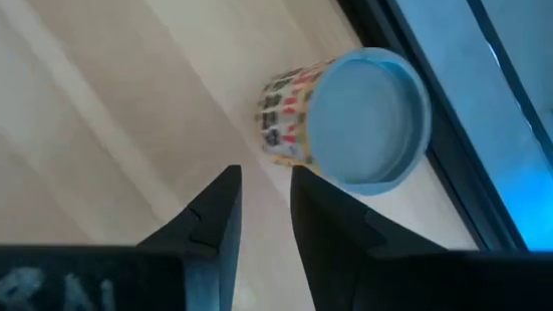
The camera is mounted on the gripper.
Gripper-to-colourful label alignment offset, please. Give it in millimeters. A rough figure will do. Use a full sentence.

The end effector points straight at the colourful label after shifting 15 mm right and 8 mm up.

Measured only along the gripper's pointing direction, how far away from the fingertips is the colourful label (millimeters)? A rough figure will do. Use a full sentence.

The colourful label lies ahead of the gripper tips, along the gripper axis, by 50 mm.

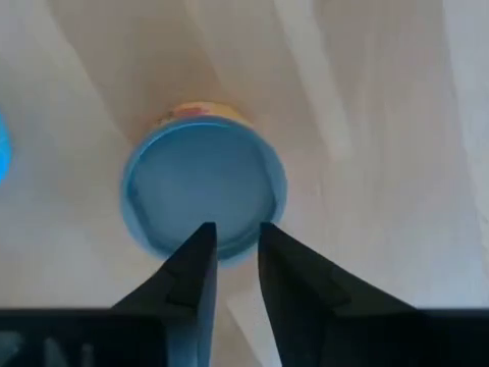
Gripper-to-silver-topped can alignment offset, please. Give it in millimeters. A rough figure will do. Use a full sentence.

The end effector points straight at the silver-topped can after shifting 11 mm left and 2 mm up.

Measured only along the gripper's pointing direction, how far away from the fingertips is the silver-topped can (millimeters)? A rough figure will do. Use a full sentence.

The silver-topped can lies ahead of the gripper tips, along the gripper axis, by 38 mm.

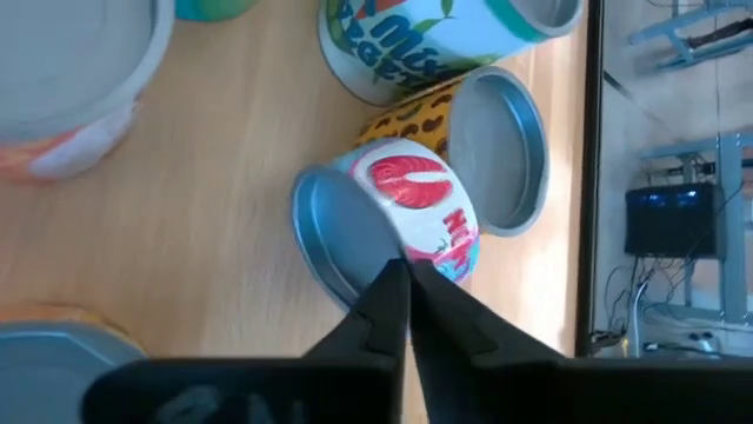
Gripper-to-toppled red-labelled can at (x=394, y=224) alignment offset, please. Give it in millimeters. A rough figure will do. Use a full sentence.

The end effector points straight at the toppled red-labelled can at (x=394, y=224) after shifting 6 mm left and 18 mm up.

